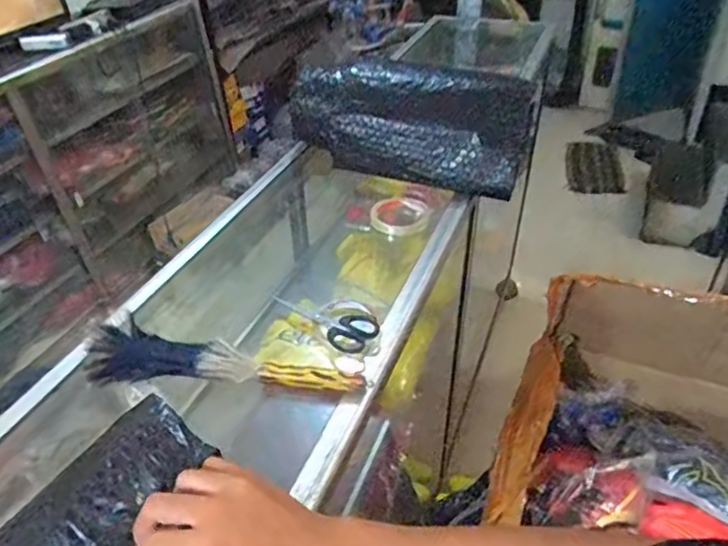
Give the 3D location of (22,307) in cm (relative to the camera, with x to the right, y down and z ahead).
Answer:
(-121.7, 12.2, 197.1)

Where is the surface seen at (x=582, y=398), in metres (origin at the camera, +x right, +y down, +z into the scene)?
(0.406, 0.234, 1.094)

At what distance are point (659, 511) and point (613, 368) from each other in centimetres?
25.8

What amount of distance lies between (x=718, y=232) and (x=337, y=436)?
8.172ft

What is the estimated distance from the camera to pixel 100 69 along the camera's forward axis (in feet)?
7.250

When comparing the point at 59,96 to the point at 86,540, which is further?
the point at 59,96

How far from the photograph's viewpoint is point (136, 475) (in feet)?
1.475

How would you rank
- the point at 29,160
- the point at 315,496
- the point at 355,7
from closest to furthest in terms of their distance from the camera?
the point at 315,496
the point at 29,160
the point at 355,7

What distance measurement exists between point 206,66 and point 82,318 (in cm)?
131.6

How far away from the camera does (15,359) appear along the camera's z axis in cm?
199.0

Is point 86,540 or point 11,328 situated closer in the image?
point 86,540

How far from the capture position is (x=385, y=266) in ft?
3.721

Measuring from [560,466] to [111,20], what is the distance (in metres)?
2.130

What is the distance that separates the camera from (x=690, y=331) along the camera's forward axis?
988 millimetres

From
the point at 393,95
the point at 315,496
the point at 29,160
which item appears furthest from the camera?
the point at 29,160

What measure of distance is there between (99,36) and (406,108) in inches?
63.16

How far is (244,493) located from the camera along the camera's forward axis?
0.406 meters

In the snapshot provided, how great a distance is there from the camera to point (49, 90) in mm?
2062

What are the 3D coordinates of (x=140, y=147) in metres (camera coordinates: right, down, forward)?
(-0.997, -0.561, 2.498)

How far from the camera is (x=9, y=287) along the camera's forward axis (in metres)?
1.901

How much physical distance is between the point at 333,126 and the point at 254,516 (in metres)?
0.757

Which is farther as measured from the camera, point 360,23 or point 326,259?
point 360,23

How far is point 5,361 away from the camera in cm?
195.1
